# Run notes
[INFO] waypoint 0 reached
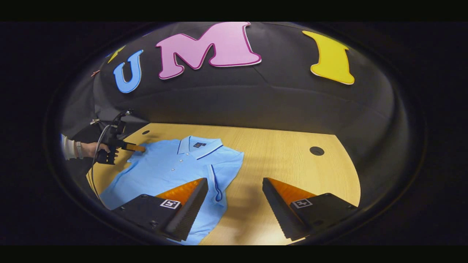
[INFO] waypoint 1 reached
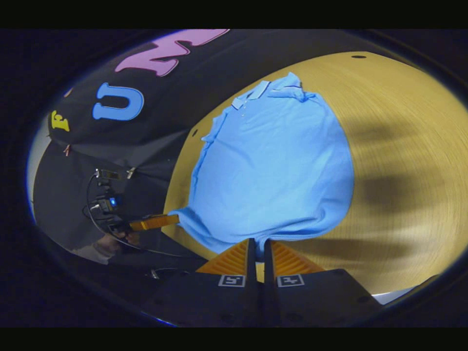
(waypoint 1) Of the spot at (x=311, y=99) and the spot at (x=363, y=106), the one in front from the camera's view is the spot at (x=363, y=106).
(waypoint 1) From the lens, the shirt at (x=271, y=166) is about 25 cm away.
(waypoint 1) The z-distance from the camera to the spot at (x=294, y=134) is 24 cm.
